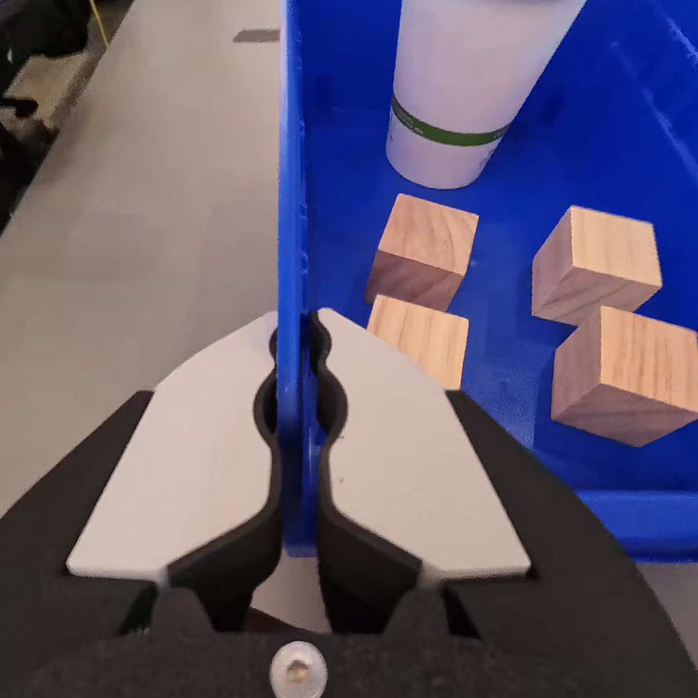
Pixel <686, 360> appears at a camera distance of 0.198m.
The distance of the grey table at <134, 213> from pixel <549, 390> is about 0.279m.
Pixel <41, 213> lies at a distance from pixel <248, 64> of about 0.228m.
